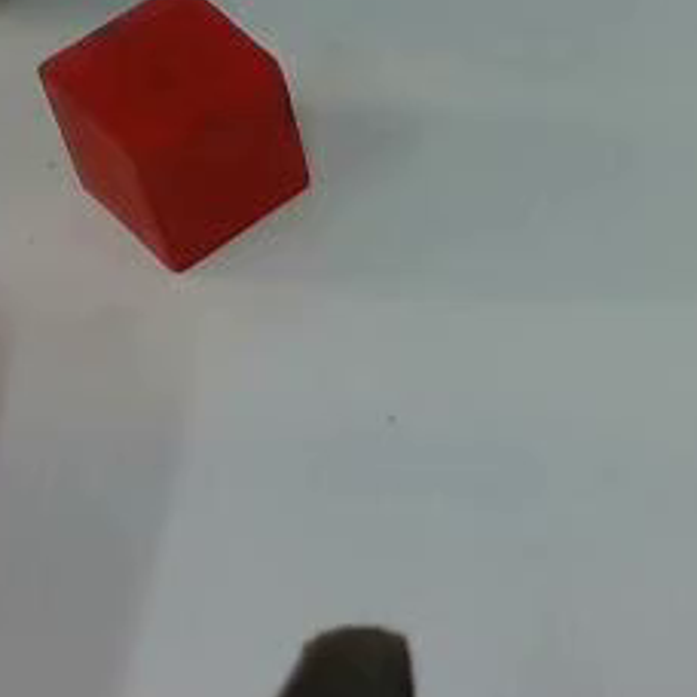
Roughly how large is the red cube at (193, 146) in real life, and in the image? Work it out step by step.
True span ≈ 6.7 cm
Opposite edges: (117, 18), (244, 231)
Span in the image = √((244 − 117)² + (231 − 18)²) = 248 px
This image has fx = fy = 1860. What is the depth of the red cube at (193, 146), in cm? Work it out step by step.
Distance from the camera = focal length × true span ÷ span in the image = 1860 × 6.7 ÷ 248 = 50.2 cm
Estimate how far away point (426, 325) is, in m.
0.491
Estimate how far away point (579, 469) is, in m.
0.458
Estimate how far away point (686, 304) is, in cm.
49.0
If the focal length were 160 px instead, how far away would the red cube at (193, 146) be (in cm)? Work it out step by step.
Distance from the camera = focal length × true span ÷ span in the image = 160 × 6.7 ÷ 248 = 4.3 cm
